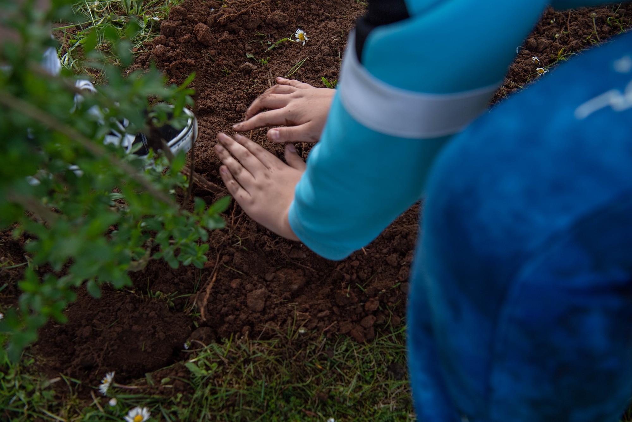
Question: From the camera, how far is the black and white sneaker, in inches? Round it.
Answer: approximately 29 in

